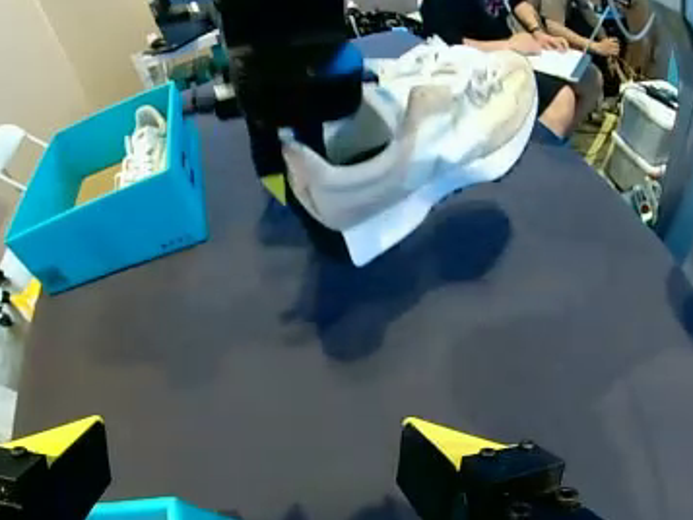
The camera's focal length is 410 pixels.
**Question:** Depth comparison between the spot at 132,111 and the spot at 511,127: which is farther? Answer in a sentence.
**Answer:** Depth comparison of the spot at 132,111 and the spot at 511,127: the farther is the spot at 132,111.

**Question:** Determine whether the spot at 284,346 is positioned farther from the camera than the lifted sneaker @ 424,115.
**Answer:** Yes.

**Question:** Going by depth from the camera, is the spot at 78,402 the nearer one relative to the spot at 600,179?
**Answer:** Yes.

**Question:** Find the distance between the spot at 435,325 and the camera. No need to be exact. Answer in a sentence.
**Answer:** The range from the camera to the spot at 435,325 is 18 in.

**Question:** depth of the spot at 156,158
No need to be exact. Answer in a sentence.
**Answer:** The spot at 156,158 sits 24 in from the camera.

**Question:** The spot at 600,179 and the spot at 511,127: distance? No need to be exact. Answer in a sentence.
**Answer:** From the spot at 600,179 to the spot at 511,127 it is 14 in.

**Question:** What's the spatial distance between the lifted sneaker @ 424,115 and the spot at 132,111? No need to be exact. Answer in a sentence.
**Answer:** The distance separating the lifted sneaker @ 424,115 and the spot at 132,111 is roughly 28 in.

